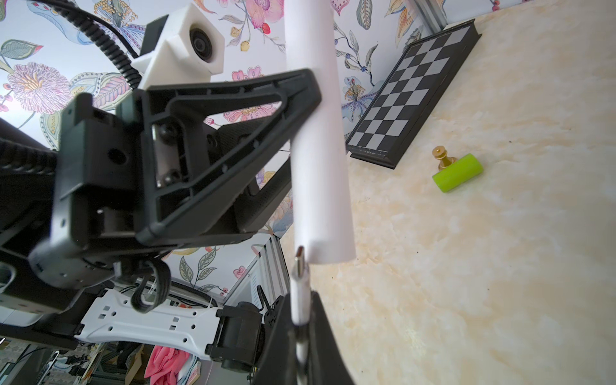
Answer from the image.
Input: Which sits closer to the camera, point (97, 172) or the green cylinder @ (457, 172), in this frame?
Output: Point (97, 172)
Input: What's the depth to point (157, 352) (centimetres)?
Output: 66.5 centimetres
Input: From this vantage point, how far off is point (414, 284) (centimetres)?
Output: 30.2 centimetres
Input: Need to know the nearer one: point (390, 96) or point (242, 85).
Output: Point (242, 85)
Input: Which of point (307, 64) and point (498, 266) is at the front, depth-wise?
Output: Point (307, 64)
Input: What's the 3D distance point (157, 352) to the green cylinder @ (457, 172) (centimetres)?
Output: 90.7 centimetres
Input: Length of the straight line joining point (97, 172) and point (390, 96) (centimetres)?
Output: 55.6 centimetres
